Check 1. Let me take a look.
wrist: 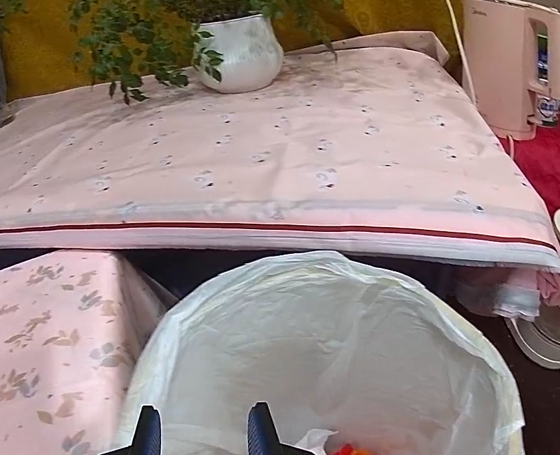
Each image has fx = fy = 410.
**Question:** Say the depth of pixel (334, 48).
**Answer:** 88.2 centimeters

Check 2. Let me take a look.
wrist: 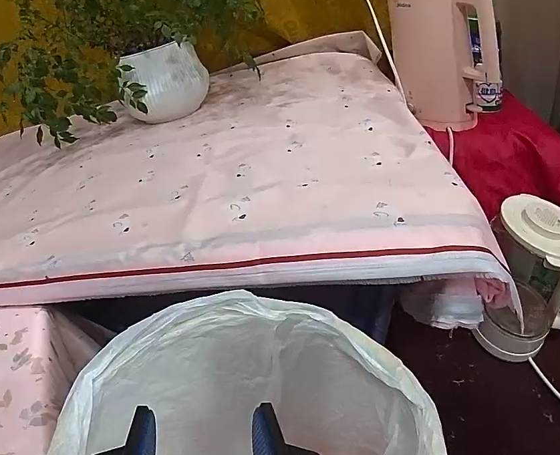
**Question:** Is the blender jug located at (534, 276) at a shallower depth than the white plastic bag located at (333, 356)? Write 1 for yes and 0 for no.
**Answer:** 0

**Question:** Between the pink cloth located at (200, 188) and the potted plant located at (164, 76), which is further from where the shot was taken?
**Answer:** the potted plant

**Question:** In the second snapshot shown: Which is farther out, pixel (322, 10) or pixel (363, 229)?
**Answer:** pixel (322, 10)

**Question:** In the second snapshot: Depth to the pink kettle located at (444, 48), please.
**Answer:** 58.3 centimeters

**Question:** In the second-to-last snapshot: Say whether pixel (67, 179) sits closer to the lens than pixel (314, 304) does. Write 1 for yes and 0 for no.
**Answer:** 0

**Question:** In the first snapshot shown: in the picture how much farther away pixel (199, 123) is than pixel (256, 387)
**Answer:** 24.3 centimeters

